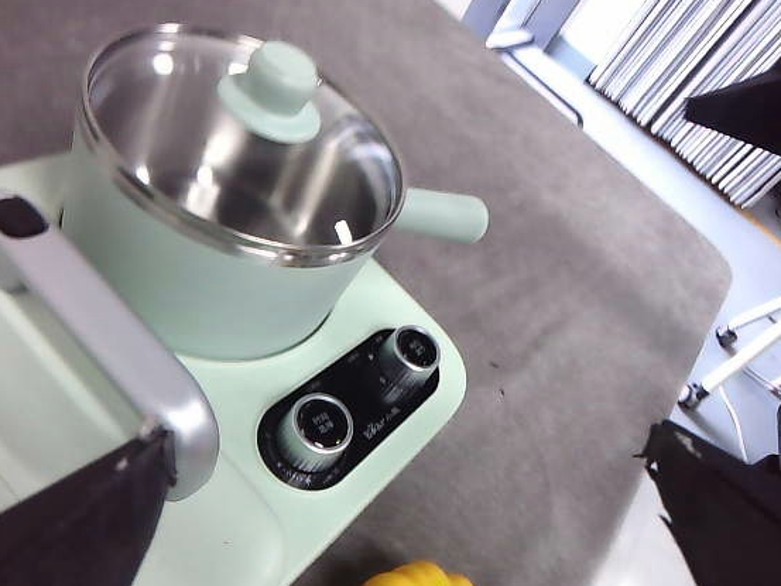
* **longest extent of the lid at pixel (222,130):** 15.0 cm
